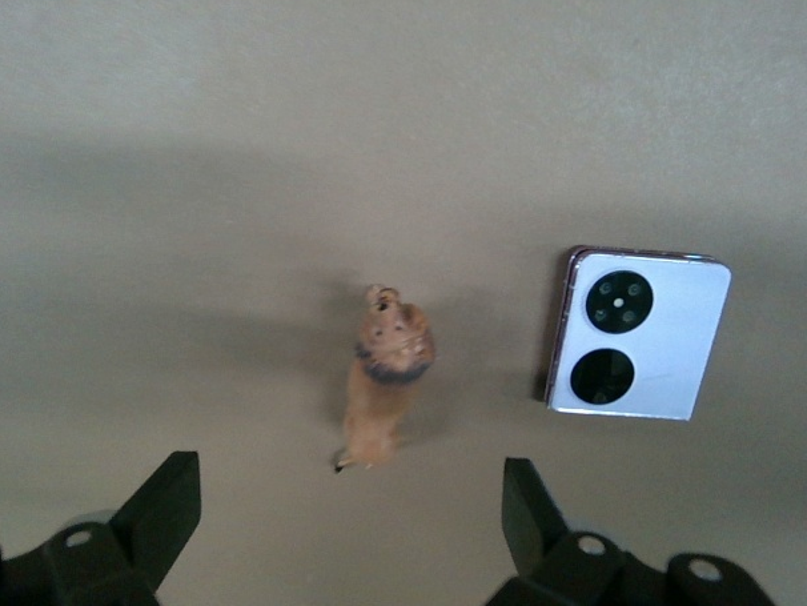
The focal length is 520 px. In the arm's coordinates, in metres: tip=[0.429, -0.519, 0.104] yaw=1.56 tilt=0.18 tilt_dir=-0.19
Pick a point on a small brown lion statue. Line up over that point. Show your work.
Small brown lion statue: pixel (388, 380)
Spot straight below the gripper: (365, 398)
Gap right in the image ≈ 0.011 m
Gap up in the image ≈ 0.018 m
Image right, in the arm's axes = (cos(yaw), sin(yaw)) = (cos(1.56), sin(1.56)) = (0.011, 1.000)
Image up, in the arm's axes = (-sin(yaw), cos(yaw)) = (-1.000, 0.011)
Move = gap right × image right + gap up × image up = 0.011 × (0.011, 1.000) + 0.018 × (-1.000, 0.011) = (-0.018, 0.011) m
Target = tip + move = (0.429, -0.519) + (-0.018, 0.011) = (0.411, -0.508) m
Length of the move = √((-0.018)² + 0.011²) = 0.021 m
Lined up to begin with (within 0.02 m)? 0.021 ≥ 0.02, so no
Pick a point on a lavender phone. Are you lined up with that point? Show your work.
Lavender phone: pixel (639, 333)
Spot straight below the gripper: (365, 398)
Gap right in the image ≈ 0.129 m
Gap up in the image ≈ 0.017 m
Image right, in the arm's axes = (cos(yaw), sin(yaw)) = (cos(1.56), sin(1.56)) = (0.011, 1.000)
Image up, in the arm's axes = (-sin(yaw), cos(yaw)) = (-1.000, 0.011)
Move = gap right × image right + gap up × image up = 0.129 × (0.011, 1.000) + 0.017 × (-1.000, 0.011) = (-0.016, 0.129) m
Target = tip + move = (0.429, -0.519) + (-0.016, 0.129) = (0.413, -0.390) m
Length of the move = √((-0.016)² + 0.129²) = 0.130 m
Lined up (within 0.02 m)? 0.130 ≥ 0.02, so no
